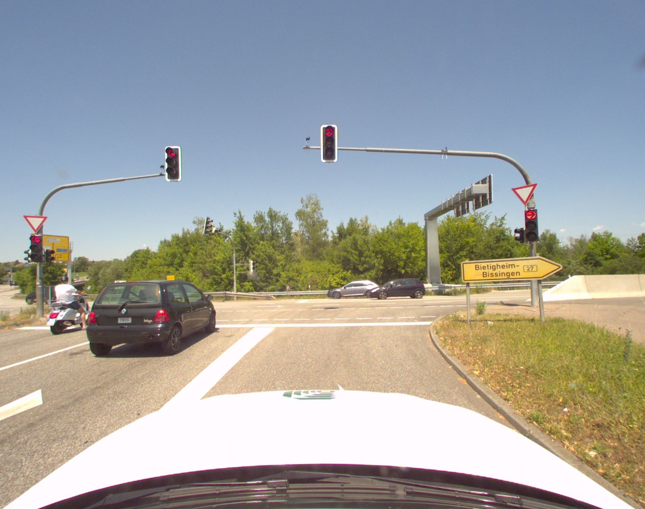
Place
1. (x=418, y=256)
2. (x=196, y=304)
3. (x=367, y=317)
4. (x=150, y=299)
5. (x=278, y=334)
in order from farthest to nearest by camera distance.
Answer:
(x=418, y=256)
(x=367, y=317)
(x=278, y=334)
(x=196, y=304)
(x=150, y=299)

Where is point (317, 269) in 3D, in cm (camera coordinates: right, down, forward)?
(-71, 170, 3738)

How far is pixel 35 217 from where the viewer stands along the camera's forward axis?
13206 millimetres

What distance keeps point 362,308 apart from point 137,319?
9.61 m

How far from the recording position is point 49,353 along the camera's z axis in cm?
600

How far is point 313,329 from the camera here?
28.2 ft

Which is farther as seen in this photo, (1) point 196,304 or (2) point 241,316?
(2) point 241,316

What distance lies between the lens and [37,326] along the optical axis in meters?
10.1

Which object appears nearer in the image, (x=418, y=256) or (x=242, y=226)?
(x=418, y=256)

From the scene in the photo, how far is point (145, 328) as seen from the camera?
5.61 meters

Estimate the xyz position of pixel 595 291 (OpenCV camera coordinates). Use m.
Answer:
(12.82, 1.76, 15.85)

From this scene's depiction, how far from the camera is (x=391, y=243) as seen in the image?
33.0 m

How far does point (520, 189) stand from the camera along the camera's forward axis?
12.5 meters

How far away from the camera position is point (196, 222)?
216 feet

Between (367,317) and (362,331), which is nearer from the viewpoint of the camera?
(362,331)

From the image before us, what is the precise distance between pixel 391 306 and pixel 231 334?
8.58 meters

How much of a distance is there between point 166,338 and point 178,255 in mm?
44131

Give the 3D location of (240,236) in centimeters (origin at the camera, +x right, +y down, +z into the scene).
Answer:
(-944, -201, 3655)

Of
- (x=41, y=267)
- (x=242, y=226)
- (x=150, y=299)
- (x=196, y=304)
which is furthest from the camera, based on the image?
(x=41, y=267)

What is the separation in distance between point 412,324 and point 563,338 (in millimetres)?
3793

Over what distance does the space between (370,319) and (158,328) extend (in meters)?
6.48

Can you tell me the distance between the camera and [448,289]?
31731 millimetres

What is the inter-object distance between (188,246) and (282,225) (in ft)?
58.1
